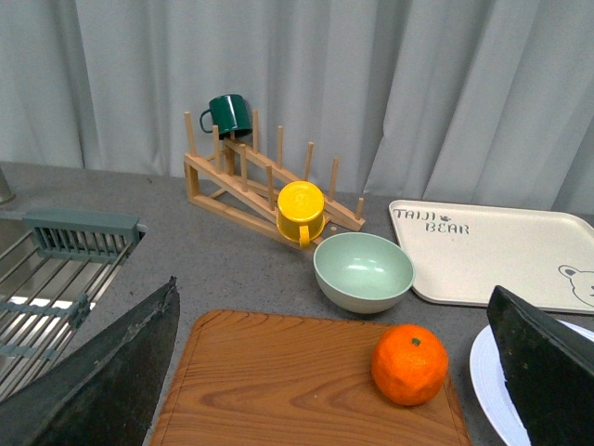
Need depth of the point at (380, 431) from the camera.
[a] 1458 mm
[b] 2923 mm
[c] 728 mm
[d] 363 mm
d
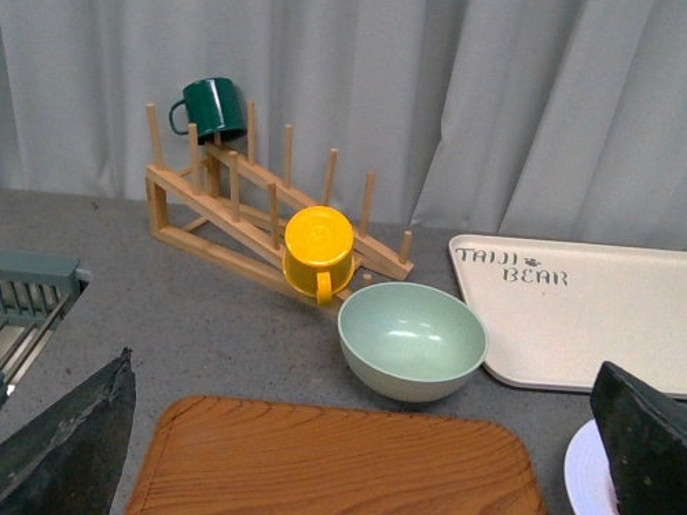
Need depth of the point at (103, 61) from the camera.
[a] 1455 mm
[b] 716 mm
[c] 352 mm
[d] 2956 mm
b
